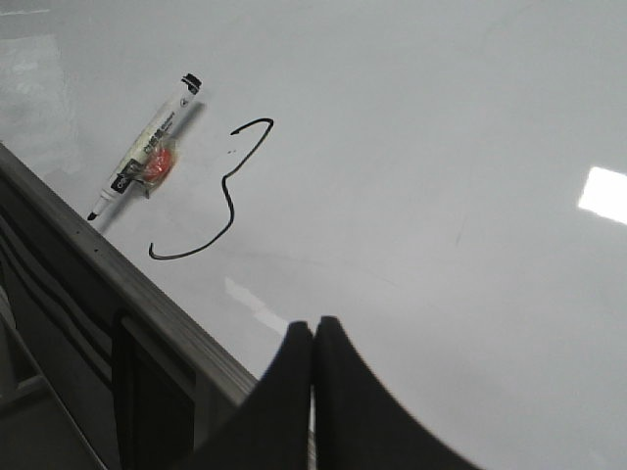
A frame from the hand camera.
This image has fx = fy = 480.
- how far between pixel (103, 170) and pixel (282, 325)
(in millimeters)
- 242 millimeters
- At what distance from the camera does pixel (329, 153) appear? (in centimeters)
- 32.5 centimeters
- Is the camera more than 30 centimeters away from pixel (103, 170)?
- yep
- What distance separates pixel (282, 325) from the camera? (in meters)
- 0.287 meters
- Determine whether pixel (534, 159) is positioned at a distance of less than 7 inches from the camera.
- nope
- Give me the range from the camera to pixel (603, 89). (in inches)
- 10.4 inches
